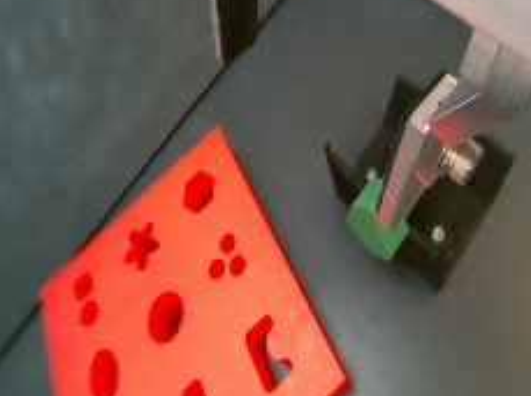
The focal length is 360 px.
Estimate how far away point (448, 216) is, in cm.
33.2
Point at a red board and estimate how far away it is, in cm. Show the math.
Location: (184, 341)
Edges: (56, 392), (291, 273)
Size in the image = sqrt((291 - 56)**2 + (392 - 273)**2) = 263 px
Real size ~ 23.8 cm
Depth = focal length * real size / size in the image = 360 * 23.8 / 263 = 32.6 cm
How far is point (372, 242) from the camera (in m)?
0.281
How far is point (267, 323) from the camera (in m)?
0.316
